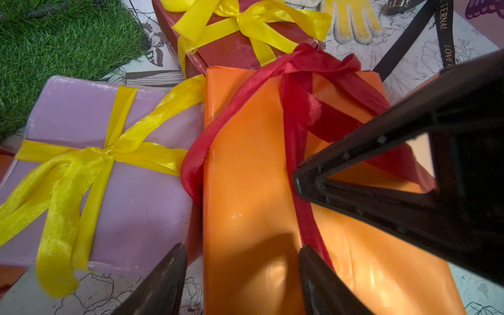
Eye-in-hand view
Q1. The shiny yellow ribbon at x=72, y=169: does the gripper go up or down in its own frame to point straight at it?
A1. Move up.

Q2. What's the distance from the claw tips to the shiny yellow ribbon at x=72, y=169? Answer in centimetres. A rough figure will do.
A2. 12 centimetres, roughly.

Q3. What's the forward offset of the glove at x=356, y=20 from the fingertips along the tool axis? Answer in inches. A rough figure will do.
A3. About 13 inches.

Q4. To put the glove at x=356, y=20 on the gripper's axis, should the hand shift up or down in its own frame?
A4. Go up.

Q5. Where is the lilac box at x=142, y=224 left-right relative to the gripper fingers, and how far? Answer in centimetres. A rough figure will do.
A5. Approximately 7 centimetres to the left.

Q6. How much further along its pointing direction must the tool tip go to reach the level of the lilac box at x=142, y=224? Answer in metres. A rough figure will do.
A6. About 0.02 metres.

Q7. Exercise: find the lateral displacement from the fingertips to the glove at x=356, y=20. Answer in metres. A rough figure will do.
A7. Looks like 0.20 metres to the right.

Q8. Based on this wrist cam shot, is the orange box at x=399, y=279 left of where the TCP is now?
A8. no

